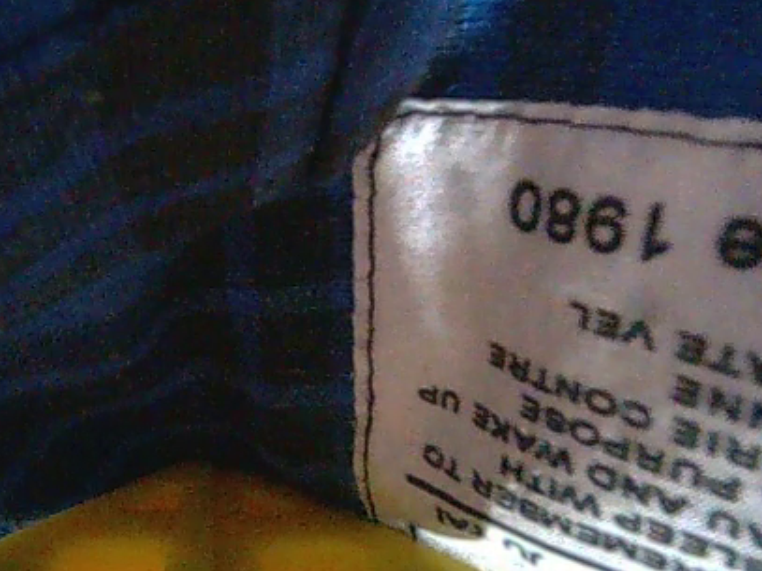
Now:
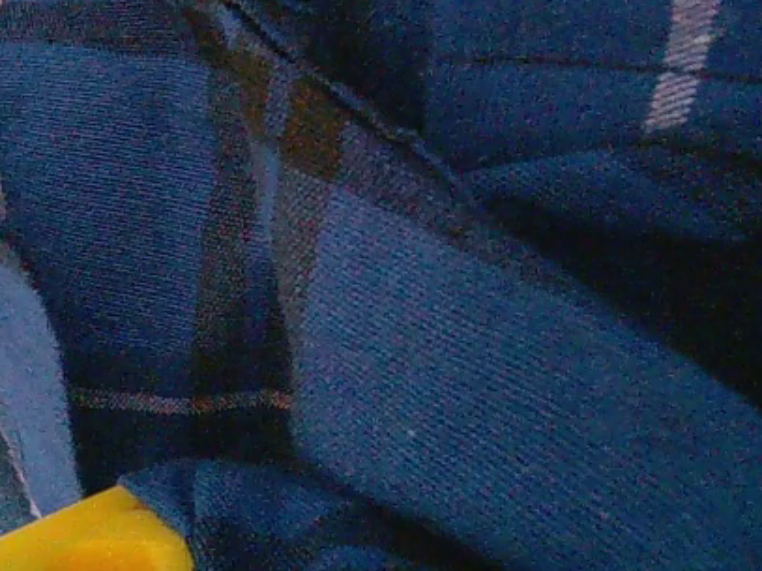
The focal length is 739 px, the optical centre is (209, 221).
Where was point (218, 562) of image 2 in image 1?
on the gripper
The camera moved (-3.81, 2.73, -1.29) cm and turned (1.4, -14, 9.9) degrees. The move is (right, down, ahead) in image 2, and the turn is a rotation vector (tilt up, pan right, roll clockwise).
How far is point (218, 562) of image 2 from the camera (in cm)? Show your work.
In image 1: it moves with the camera, so can't triangulate
Depth by eye ≈ 6.7 cm
